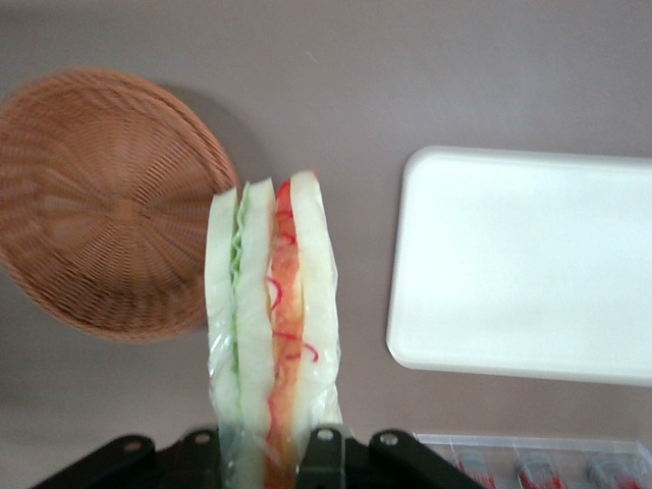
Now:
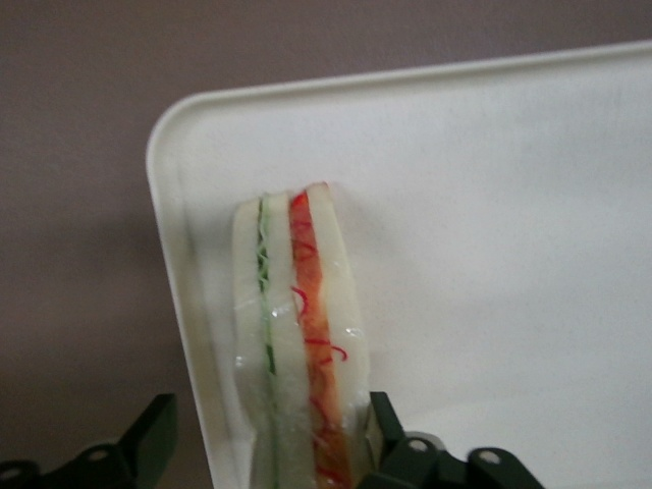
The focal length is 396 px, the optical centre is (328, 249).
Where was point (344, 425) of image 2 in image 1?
moved
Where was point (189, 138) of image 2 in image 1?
[423, 163]
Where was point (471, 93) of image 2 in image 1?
[551, 166]
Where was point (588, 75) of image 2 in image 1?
[604, 167]
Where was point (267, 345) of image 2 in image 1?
moved
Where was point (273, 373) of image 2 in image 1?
moved
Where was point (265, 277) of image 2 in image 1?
moved
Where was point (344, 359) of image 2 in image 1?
moved
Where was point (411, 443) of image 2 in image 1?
on the gripper
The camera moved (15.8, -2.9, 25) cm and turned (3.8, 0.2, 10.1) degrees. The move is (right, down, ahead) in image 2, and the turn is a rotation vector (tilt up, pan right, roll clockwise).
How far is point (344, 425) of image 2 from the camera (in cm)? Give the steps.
Same point in image 1: it moved, so can't triangulate
Depth by eye ~ 14.3 cm
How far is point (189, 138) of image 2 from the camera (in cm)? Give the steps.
Same point in image 1: (423, 163)
Lens distortion: small
Corrected for the turn = (423, 163) rotated by (-3.8, -0.2, -10.1) degrees = (406, 175)
Disparity in x = 406 - 189 = 217 px
Pixels from centre = 406 - 328 = 78 px
Depth = (focal length * move right - pixels from centre * move ahead) / disparity = (396 * 15.8 - 78 * 25) / 217 = (6256.8 - 1950) / 217 = 4306.8 / 217 = 19.8 cm
